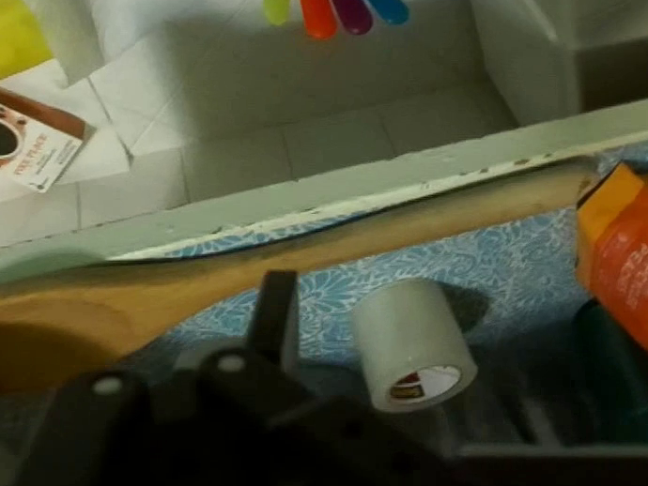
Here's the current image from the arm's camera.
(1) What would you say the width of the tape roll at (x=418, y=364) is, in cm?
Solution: 5.3
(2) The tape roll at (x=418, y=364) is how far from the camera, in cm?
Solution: 33.7
